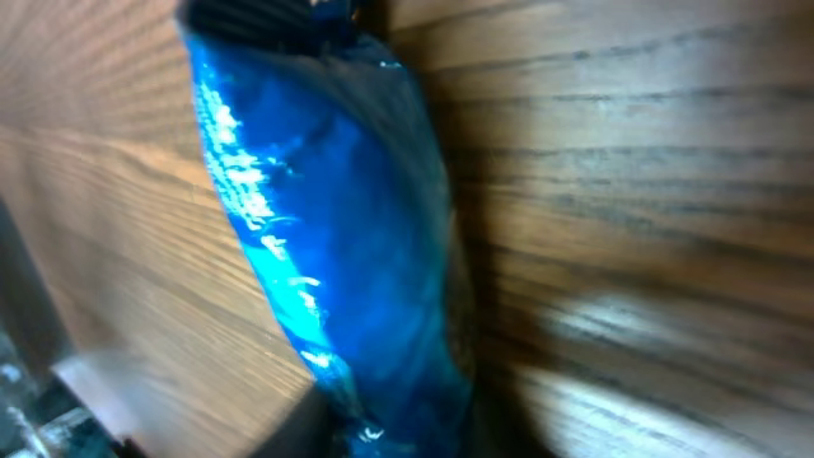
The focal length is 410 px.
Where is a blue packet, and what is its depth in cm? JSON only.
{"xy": [323, 160], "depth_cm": 6.2}
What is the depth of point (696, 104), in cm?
6.1
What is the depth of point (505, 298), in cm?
9.4
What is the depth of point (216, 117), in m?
0.059
